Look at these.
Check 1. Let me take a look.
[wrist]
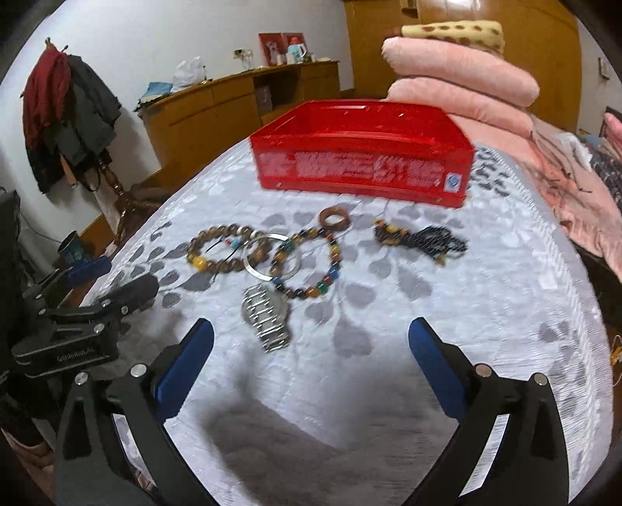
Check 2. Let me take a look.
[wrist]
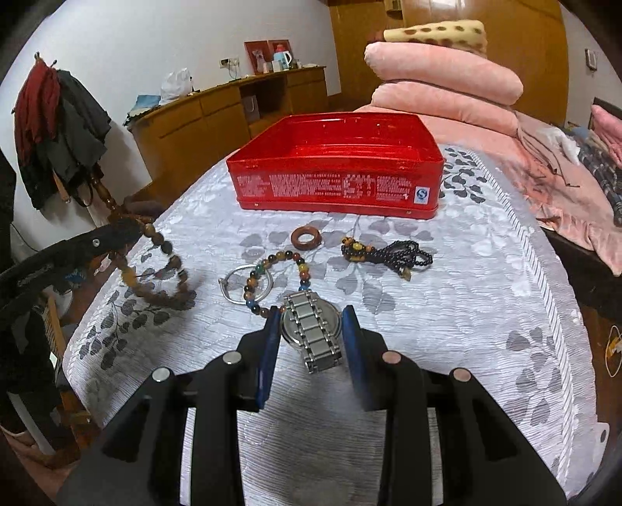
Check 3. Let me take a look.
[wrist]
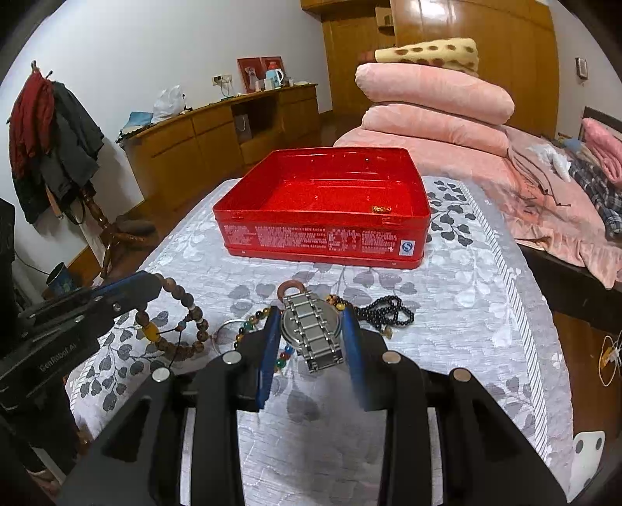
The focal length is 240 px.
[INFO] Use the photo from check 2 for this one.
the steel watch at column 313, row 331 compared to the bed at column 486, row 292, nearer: the steel watch
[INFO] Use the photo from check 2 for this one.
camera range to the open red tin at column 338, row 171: 22.8 cm
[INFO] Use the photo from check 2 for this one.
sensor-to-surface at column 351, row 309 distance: 11.4 cm
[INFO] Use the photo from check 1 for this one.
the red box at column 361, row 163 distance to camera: 22.1 cm
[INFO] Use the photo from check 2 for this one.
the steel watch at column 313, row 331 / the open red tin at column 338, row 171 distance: 17.2 cm
